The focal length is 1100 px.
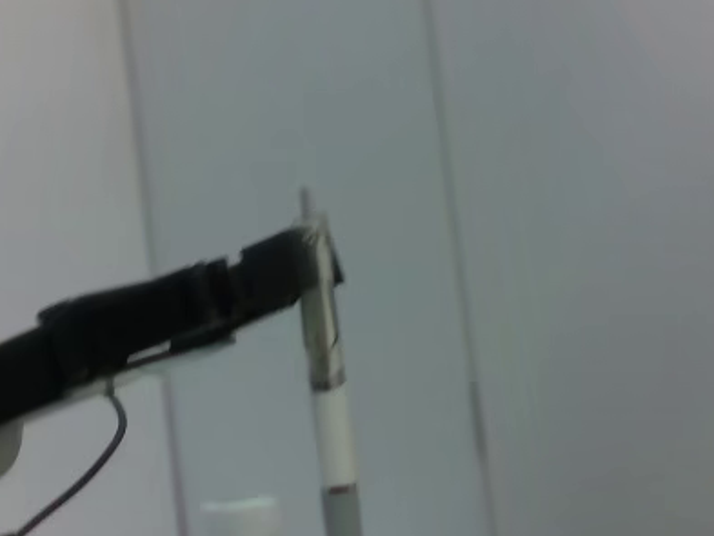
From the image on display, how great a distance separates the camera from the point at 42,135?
95.6 cm

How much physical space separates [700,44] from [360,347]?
32.8 centimetres

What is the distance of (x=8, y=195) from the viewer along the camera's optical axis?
930 mm

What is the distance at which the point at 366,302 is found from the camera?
2.547 feet

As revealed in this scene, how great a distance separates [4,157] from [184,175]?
0.496 feet

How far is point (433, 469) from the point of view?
73.2 centimetres

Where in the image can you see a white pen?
[331, 440]

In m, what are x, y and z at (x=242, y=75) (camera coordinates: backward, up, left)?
(-0.880, 0.154, 0.091)

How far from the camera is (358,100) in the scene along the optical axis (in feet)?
2.53

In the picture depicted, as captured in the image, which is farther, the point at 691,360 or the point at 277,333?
the point at 277,333

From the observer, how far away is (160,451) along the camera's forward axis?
3.273 ft

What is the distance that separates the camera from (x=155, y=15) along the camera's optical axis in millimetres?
982

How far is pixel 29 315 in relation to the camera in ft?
3.05

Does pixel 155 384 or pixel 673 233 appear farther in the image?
pixel 155 384

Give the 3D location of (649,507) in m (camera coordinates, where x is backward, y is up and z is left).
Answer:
(-0.599, -0.130, -0.158)

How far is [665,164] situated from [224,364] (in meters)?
0.46

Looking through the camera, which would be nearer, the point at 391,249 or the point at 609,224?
the point at 609,224

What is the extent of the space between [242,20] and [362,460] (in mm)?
358
